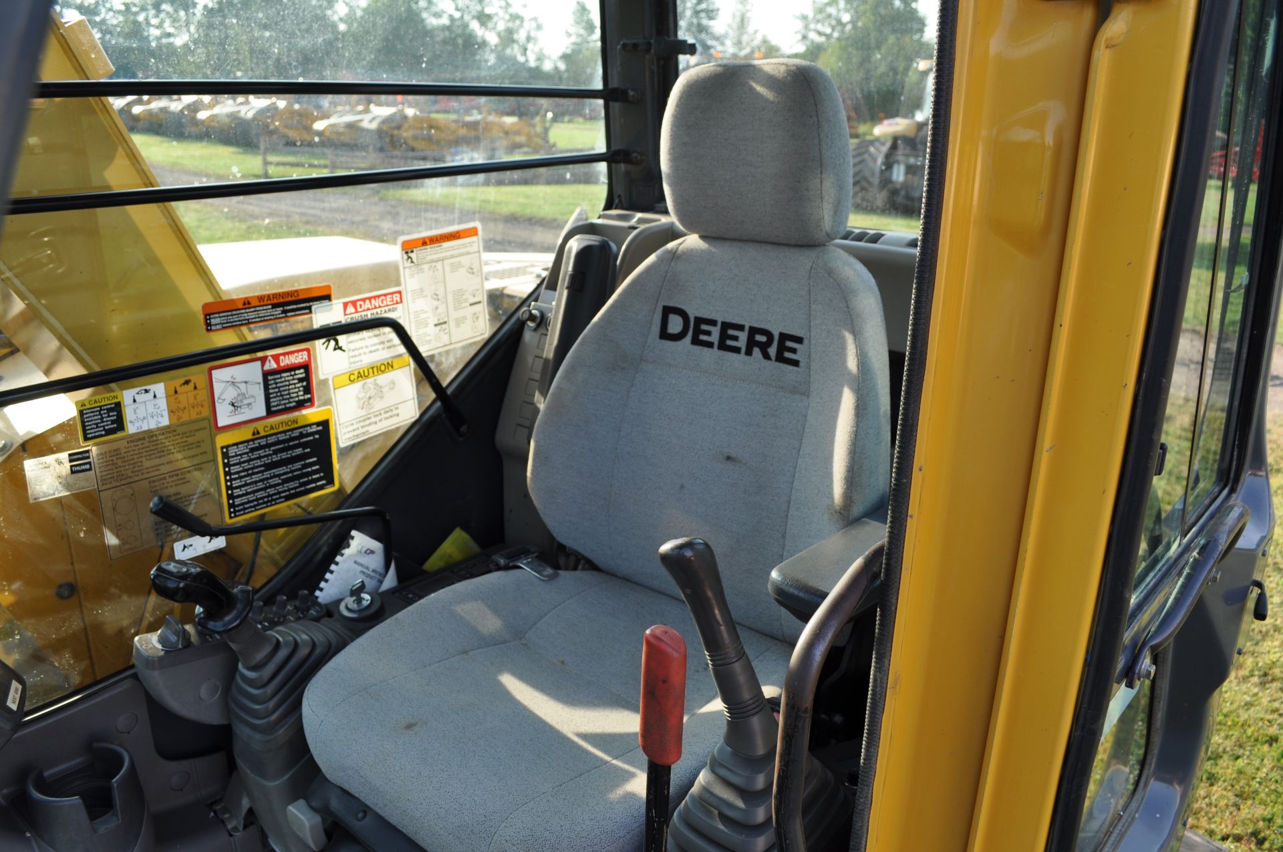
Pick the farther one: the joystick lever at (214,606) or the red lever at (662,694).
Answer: The joystick lever
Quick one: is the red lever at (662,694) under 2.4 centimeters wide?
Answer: No
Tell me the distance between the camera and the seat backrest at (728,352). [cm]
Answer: 176 centimeters
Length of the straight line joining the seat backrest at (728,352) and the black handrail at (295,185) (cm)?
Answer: 64 centimeters
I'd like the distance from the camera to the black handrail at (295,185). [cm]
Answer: 191 centimeters
